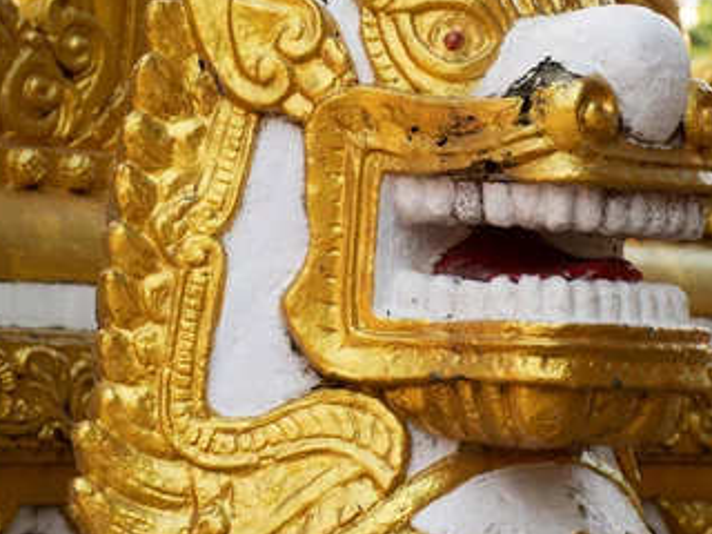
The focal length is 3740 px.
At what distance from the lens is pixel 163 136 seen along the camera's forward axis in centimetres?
357

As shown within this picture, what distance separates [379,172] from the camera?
3.44 m

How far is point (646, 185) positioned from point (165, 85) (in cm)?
55

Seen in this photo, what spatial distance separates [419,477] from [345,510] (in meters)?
0.07

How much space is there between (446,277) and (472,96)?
167 mm

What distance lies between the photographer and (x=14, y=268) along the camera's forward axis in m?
4.46

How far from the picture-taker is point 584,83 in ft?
10.7

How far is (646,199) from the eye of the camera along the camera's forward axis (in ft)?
10.9

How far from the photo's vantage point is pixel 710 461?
5679 mm

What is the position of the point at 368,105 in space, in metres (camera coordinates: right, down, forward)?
(0.01, -0.15, 3.44)

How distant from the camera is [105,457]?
11.5ft

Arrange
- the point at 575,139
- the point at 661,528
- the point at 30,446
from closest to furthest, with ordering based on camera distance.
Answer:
the point at 575,139
the point at 30,446
the point at 661,528

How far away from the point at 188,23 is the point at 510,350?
0.54 m

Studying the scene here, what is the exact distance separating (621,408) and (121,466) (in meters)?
0.50

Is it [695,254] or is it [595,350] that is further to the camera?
[695,254]

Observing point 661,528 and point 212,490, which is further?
point 661,528

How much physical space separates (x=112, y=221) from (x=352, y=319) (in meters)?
0.30

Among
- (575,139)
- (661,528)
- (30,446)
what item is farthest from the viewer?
(661,528)

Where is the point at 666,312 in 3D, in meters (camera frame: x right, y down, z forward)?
(0.28, 0.04, 3.38)

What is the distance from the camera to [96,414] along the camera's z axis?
3.56 metres

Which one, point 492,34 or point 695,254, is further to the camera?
point 695,254

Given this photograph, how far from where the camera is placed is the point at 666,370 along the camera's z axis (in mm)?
3318

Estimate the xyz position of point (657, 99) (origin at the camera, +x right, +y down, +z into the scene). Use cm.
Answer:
(27, -15, 333)
